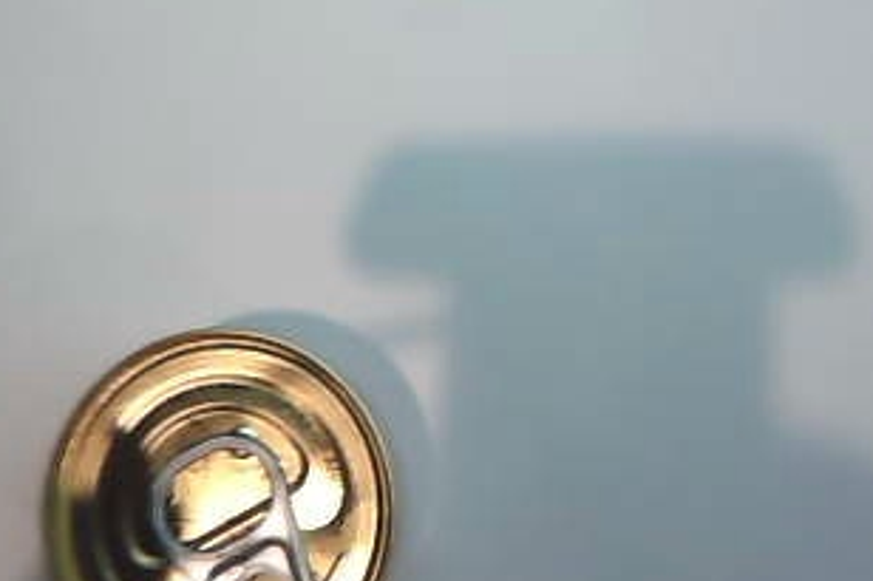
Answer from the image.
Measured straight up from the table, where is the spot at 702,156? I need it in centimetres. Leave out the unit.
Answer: 0.0
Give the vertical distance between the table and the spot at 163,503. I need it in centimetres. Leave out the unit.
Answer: 3.7
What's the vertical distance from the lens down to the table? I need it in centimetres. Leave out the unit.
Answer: 23.2
